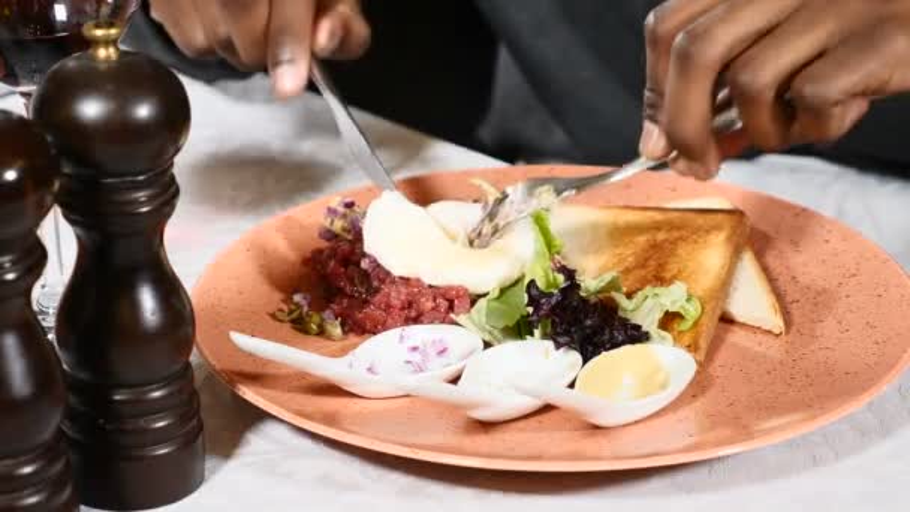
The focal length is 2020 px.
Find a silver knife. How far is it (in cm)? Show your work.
Pixel: (352, 132)
Opposite edges: (312, 63), (386, 189)
Span in pixels = √((386 − 312)² + (189 − 63)²) = 146 px
True span ≈ 6.7 cm
Distance from the camera = focal length × true span / span in pixels = 2020 × 6.7 / 146 = 92.7 cm
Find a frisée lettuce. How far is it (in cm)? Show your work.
Pixel: (575, 306)
Opposite edges: (458, 315), (701, 312)
Span in pixels = √((701 − 458)² + (315 − 312)²) = 243 px
True span ≈ 9.5 cm
Distance from the camera = focal length × true span / span in pixels = 2020 × 9.5 / 243 = 79.0 cm
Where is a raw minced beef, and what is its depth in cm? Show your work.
Pixel: (379, 291)
Opposite edges: (306, 265), (466, 312)
Span in pixels = √((466 − 306)² + (312 − 265)²) = 167 px
True span ≈ 6.8 cm
Distance from the camera = focal length × true span / span in pixels = 2020 × 6.8 / 167 = 82.3 cm
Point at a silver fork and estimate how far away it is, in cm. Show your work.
Pixel: (557, 189)
Opposite edges: (467, 237), (737, 114)
Span in pixels = √((737 − 467)² + (237 − 114)²) = 297 px
True span ≈ 13.0 cm
Distance from the camera = focal length × true span / span in pixels = 2020 × 13.0 / 297 = 88.4 cm
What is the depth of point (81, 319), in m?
0.680
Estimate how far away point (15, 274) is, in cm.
63.1
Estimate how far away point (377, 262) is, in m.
0.836
